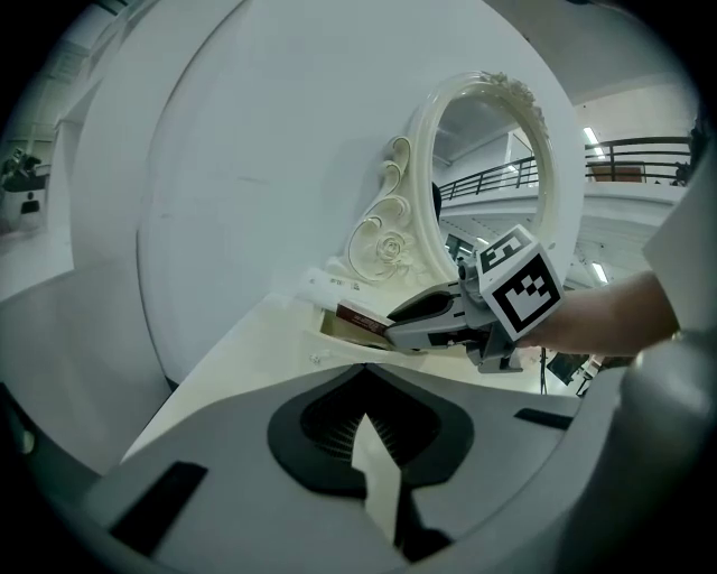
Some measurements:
Along the viewing direction, how far away is the spot at <313, 133>? Tell me briefly. It's roughly 0.292 metres from the lens.
Looking at this photo, is the spot at <455, 185> or the spot at <215, 259> farther from where the picture was taken? Tell me briefly. Farther: the spot at <455, 185>
Could you tell me how far apart the spot at <326, 318> and the spot at <263, 216> really are? Tell me briefly. It's about 0.280 metres.
What distance separates the spot at <515, 269> from the camera? Tell me briefly. Looks like 0.100 metres.
Check whether the distance from the camera to the spot at <263, 216> exceeds 0.84 metres. (yes/no) No.
